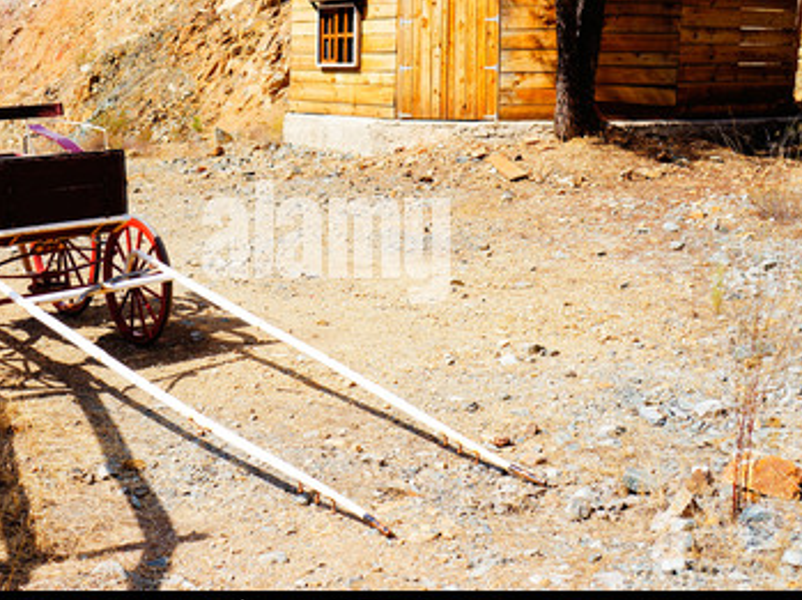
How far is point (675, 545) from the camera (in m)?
3.793
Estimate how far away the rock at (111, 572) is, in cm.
373.4
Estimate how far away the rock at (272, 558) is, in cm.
389.6
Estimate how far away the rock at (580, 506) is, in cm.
431.6
